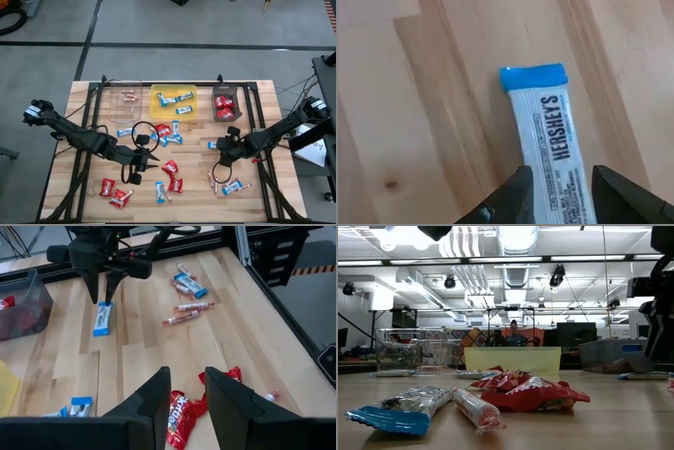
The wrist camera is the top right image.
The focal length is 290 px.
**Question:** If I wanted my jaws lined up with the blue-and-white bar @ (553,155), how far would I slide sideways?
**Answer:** 5 millimetres to the left.

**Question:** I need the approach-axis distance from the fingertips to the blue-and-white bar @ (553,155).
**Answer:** Approximately 27 millimetres.

